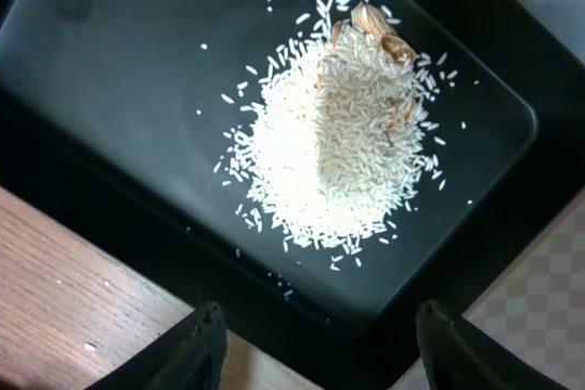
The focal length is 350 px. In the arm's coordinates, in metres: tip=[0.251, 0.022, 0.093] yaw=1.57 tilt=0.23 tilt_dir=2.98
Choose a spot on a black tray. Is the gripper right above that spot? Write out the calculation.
Black tray: pixel (103, 82)
Going straight down, the gripper lands at: (310, 216)
Gap right in the image ≈ -0.106 m
Gap up in the image ≈ 0.070 m
Image right, in the arm's axes = (cos(yaw), sin(yaw)) = (cos(1.57), sin(1.57)) = (0.001, 1.000)
Image up, in the arm's axes = (-sin(yaw), cos(yaw)) = (-1.000, 0.001)
Move = gap right × image right + gap up × image up = -0.106 × (0.001, 1.000) + 0.070 × (-1.000, 0.001) = (-0.070, -0.106) m
New position = tip + move = (0.251, 0.022) + (-0.070, -0.106) = (0.181, -0.084) m
Length of the move = √((-0.070)² + (-0.106)²) = 0.127 m
Lined up (within 0.02 m)? 0.127 ≥ 0.02, so no
